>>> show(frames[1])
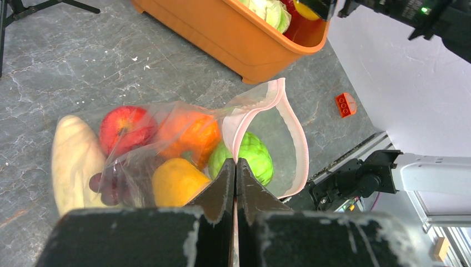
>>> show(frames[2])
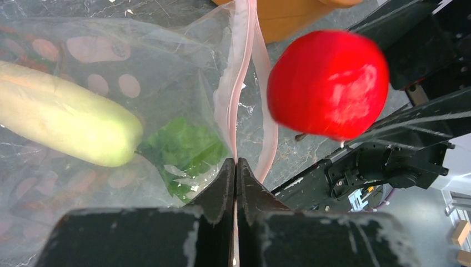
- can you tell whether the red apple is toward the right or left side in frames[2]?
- right
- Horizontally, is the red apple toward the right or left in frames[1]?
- left
